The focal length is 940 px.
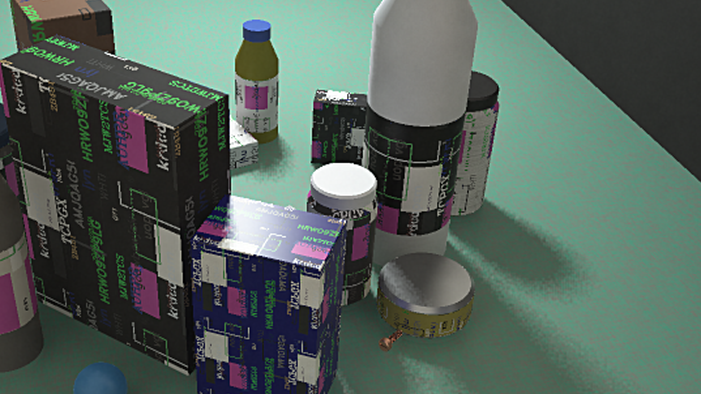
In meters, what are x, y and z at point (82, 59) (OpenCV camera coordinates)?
(-0.199, -0.102, 0.707)

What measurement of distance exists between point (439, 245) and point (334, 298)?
21.9 centimetres

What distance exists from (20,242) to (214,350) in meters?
0.167

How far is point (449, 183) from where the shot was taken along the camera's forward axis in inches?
33.76

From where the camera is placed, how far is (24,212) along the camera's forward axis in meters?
0.769

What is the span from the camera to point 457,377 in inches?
30.44

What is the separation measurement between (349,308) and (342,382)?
9.4cm

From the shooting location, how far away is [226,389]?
0.723 m

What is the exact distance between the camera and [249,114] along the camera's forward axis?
1048mm

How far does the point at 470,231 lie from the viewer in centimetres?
94.9

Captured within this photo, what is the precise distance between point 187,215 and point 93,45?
0.857 ft

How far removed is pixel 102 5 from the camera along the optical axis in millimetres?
856

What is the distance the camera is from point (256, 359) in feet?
2.284

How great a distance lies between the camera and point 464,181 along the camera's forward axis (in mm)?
940

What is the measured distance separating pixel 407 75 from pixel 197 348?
0.279 metres

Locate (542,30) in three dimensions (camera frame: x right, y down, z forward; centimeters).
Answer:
(27.4, -23.8, 136.1)

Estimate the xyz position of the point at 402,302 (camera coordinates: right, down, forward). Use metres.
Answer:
(0.044, 0.089, 0.797)
